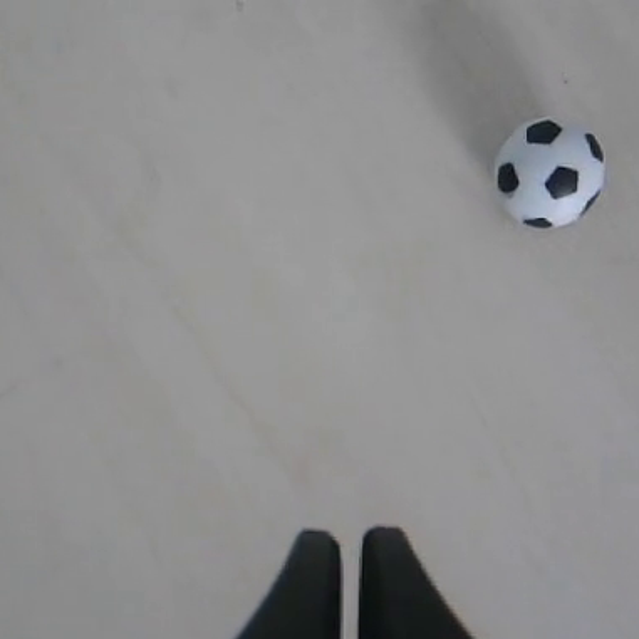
Input: What's the actual width across the ball at pixel (x=549, y=171)? Use cm. Just the number.
Output: 3.5
Input: Find the distance between the ball at pixel (x=549, y=171) and the camera. Use cm. Just the number.
Output: 25.9
